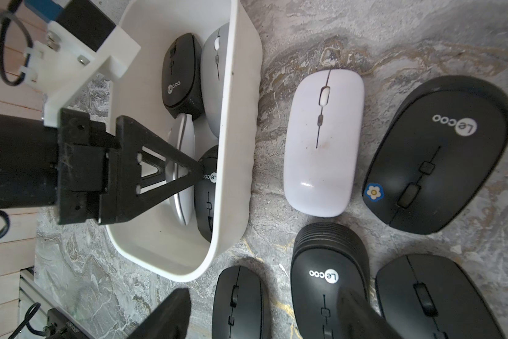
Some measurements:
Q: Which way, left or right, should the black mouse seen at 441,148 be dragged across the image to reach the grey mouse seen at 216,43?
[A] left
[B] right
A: [A] left
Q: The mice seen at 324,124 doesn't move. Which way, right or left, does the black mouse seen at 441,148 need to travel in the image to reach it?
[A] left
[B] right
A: [A] left
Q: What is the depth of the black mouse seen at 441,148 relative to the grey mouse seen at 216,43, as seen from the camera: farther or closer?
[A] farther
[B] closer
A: [B] closer
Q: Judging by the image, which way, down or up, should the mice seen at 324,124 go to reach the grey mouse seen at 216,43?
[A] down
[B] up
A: [B] up
